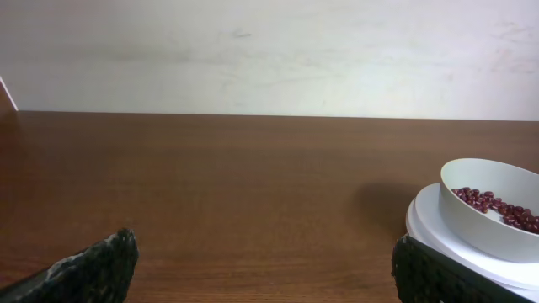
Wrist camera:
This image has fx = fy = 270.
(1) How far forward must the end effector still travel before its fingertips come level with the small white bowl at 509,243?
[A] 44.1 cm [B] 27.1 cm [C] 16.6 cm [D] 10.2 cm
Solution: D
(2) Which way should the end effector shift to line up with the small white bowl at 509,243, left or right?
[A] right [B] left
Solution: A
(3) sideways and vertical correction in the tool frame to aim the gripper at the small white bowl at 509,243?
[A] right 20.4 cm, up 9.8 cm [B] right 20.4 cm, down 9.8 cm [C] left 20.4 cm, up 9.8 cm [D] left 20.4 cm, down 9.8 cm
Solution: B
